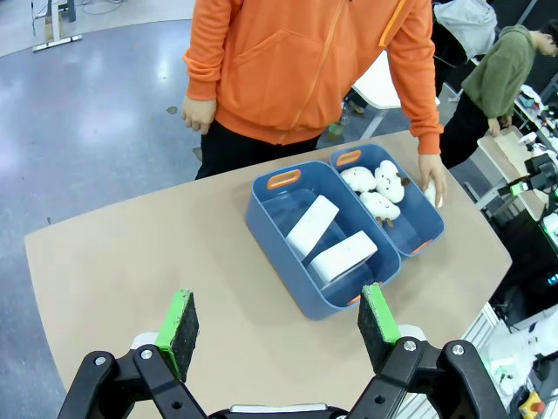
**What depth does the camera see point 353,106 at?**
It's 239.4 cm away.

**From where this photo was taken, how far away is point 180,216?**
The depth is 57.7 cm.

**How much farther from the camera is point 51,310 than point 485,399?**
Looks like 33.6 cm.

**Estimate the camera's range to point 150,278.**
It's about 49.5 cm away.

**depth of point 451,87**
The depth is 314.9 cm.

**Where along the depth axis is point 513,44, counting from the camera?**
Estimated at 101.1 cm.

